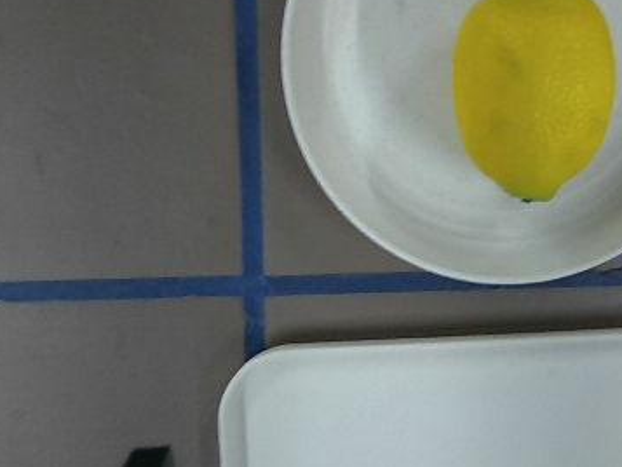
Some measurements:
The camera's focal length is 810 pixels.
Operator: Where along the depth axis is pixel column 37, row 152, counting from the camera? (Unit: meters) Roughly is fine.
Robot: around 0.36 m
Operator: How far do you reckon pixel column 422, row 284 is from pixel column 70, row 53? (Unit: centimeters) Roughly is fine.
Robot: around 19 cm
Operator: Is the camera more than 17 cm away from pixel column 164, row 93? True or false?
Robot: true
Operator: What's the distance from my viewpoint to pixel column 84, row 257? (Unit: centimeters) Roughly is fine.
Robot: around 38 cm
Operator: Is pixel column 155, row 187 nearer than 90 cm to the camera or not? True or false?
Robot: true
